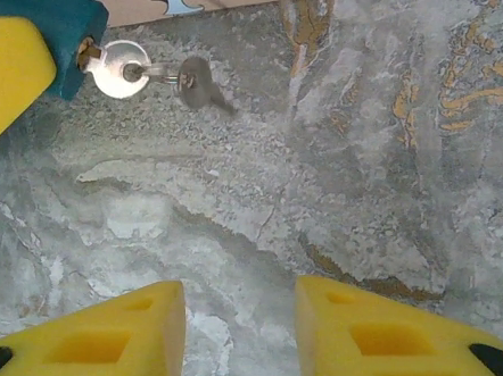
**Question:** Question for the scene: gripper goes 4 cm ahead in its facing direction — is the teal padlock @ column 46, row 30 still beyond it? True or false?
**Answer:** false

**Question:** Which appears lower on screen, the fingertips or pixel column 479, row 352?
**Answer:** In the photo, pixel column 479, row 352 appears lower than the fingertips.

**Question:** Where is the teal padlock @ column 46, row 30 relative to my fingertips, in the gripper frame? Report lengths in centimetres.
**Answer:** In the tool frame, the offset from the fingertips to the teal padlock @ column 46, row 30 is 4.3 cm left, 5.1 cm up and 2.9 cm forward.

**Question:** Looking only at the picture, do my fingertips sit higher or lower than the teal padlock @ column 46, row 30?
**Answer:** In the picture, the fingertips appear lower than the teal padlock @ column 46, row 30.

